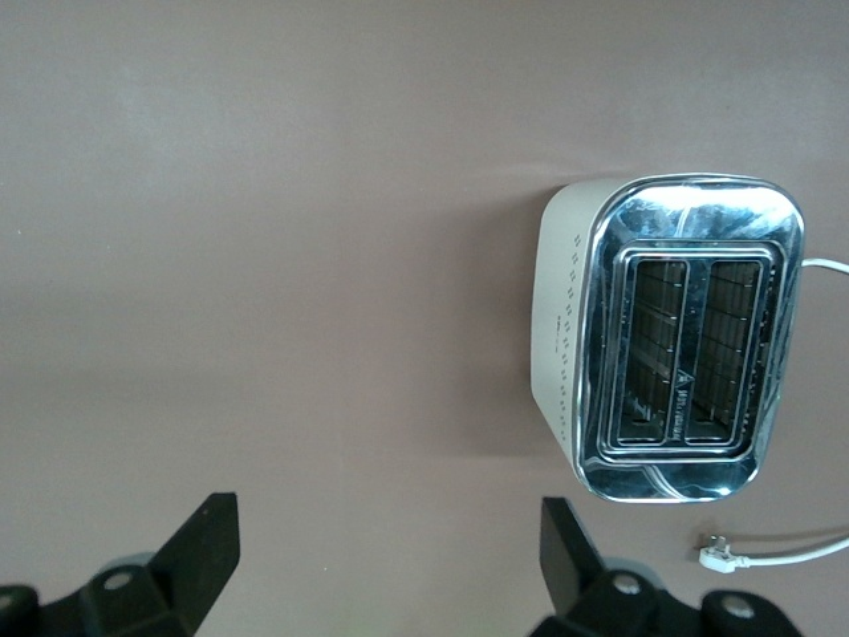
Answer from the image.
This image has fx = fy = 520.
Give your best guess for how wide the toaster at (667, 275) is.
Roughly 0.206 meters.
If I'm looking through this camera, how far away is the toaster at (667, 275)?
Roughly 0.376 meters.
